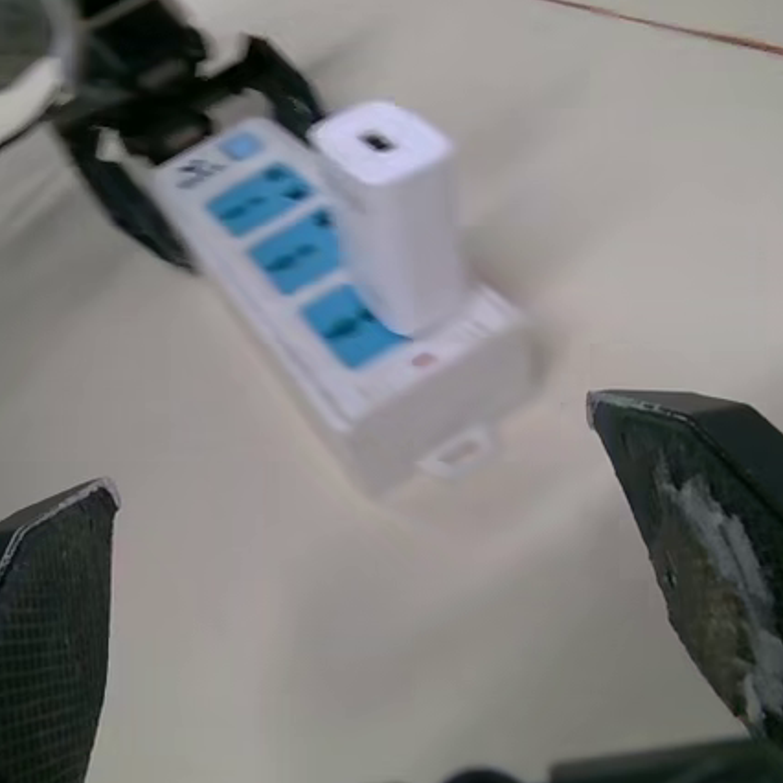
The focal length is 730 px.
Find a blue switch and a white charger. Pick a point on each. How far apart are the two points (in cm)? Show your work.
Blue switch: pixel (339, 317), depth ≈ 20.2 cm
White charger: pixel (388, 164), depth ≈ 16.2 cm
Offset in the image plane ≈ 2.9 cm
Depth offset = 20.2 - 16.2 = 4.0 cm
Total distance = √(offset in the image plane² + depth offset²) = √(2.9² + 4.0²) = 4.9 cm
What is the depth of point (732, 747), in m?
0.05
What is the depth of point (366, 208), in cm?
16.7
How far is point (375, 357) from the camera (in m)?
0.19
